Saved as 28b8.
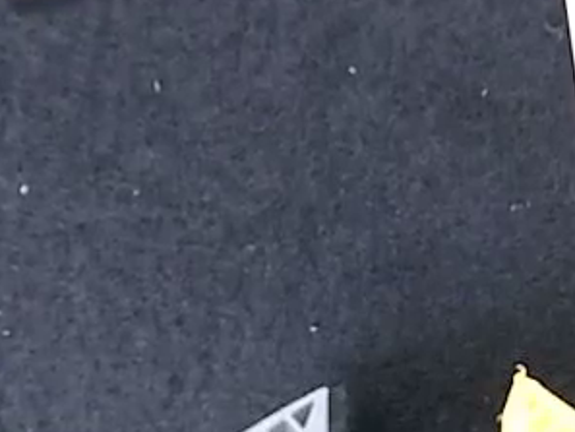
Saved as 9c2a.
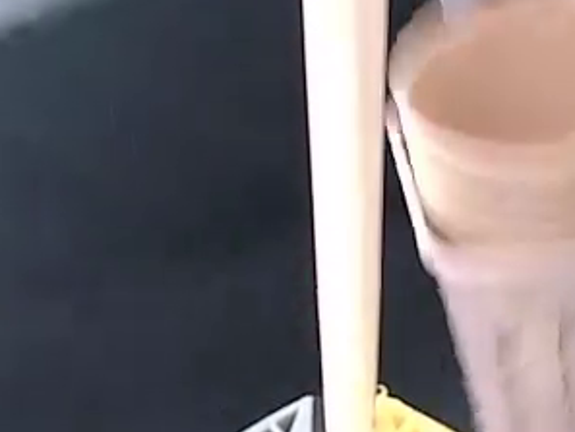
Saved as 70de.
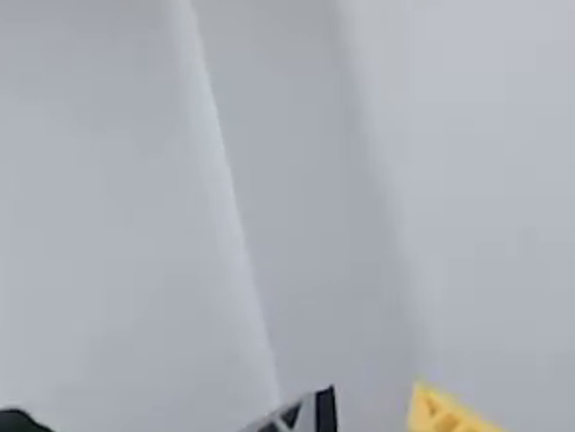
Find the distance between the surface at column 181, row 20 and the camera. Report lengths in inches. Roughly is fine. 65
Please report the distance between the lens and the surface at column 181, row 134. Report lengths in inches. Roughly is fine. 66
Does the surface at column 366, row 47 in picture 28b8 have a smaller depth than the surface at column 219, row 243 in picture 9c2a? yes
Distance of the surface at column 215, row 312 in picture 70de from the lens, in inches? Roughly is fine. 65
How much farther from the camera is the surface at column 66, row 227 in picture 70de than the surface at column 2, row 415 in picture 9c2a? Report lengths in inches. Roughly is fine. 46
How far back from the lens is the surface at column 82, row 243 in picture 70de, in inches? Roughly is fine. 64
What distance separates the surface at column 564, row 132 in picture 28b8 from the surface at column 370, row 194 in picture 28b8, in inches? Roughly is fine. 1
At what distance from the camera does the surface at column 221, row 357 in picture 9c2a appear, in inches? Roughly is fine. 17
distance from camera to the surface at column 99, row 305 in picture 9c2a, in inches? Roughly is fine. 19
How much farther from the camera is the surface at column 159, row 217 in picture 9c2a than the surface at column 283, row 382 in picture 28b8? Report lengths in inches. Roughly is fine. 17
